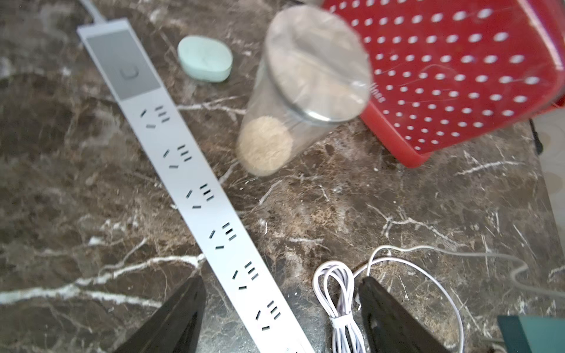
- Teleop question: on the wrist feed, do I drive up or down to aim at the mint case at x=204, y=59?
- Up
- You're trying to reach the mint case. Move left or right?
- Left
- what is distance of the mint case to the camera
No need to be exact.
- 0.23 meters
